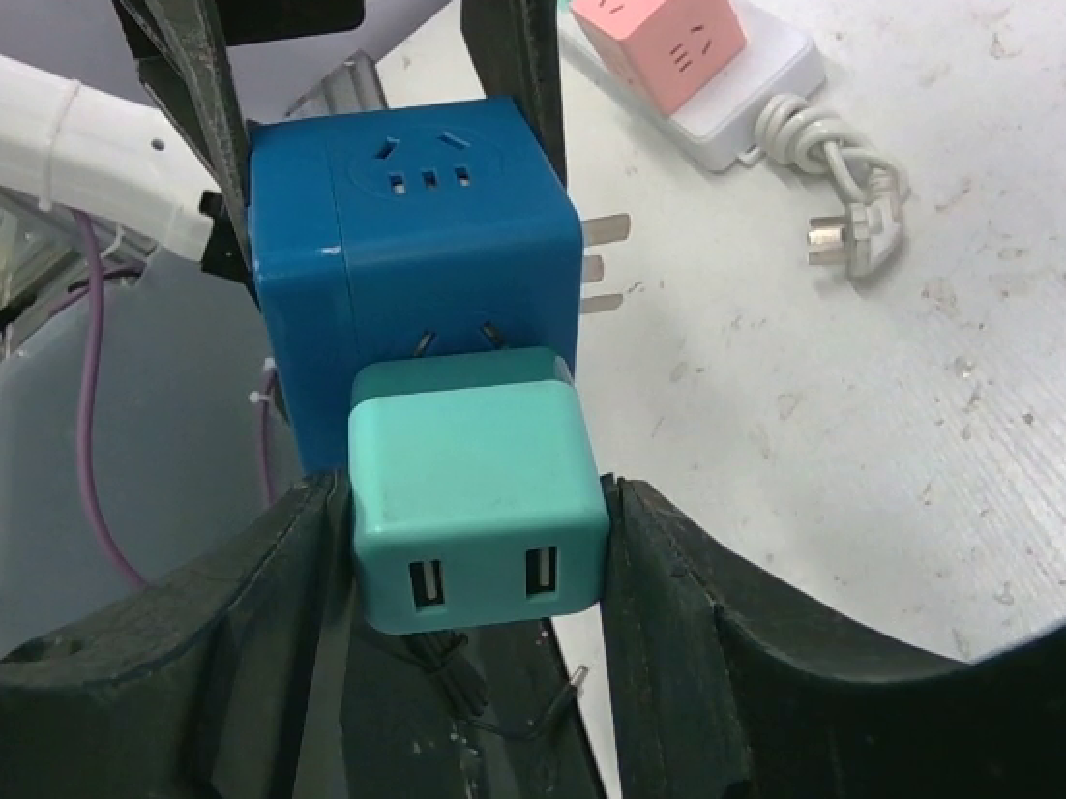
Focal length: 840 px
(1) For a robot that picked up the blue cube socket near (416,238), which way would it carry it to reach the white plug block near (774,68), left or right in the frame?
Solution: Right.
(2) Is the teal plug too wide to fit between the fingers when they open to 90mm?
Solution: No.
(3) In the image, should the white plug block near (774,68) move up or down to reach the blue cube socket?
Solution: Down.
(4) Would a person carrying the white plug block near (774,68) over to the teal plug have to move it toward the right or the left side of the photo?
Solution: Left.
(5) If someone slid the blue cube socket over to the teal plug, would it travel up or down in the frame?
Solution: Down.
